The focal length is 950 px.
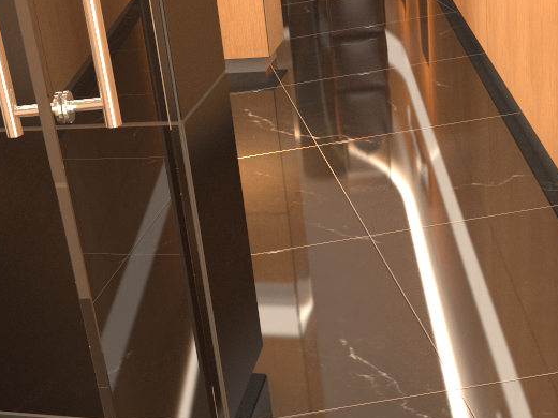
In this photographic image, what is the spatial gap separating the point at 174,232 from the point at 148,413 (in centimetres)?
52

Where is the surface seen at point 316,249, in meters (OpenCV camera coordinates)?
(0.13, 0.15, 3.58)

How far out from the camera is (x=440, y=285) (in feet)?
10.7

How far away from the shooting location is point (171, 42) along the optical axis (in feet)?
7.00

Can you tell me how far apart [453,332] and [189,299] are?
1.05 m

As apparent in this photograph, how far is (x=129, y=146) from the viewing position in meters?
1.75

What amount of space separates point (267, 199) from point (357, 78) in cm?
161

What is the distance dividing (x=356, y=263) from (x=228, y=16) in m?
2.58

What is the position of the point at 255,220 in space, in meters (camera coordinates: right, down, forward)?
(-0.10, 0.05, 3.87)

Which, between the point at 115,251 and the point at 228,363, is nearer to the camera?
the point at 115,251

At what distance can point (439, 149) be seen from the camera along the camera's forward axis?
4332mm

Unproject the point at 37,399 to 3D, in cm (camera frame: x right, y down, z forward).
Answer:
(-69, 55, 268)

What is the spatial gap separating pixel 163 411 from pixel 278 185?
235 cm

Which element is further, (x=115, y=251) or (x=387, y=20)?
(x=387, y=20)

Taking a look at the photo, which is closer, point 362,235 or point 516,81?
point 362,235

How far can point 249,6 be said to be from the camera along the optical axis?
18.2ft

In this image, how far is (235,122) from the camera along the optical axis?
497 centimetres

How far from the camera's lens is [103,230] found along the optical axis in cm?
151

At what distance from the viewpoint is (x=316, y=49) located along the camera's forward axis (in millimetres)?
6045

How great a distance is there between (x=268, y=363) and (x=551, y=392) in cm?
80

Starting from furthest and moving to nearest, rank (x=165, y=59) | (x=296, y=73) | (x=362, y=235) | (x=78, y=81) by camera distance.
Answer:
(x=296, y=73) > (x=362, y=235) > (x=165, y=59) > (x=78, y=81)

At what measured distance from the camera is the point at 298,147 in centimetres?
454

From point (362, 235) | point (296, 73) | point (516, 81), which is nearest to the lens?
point (362, 235)
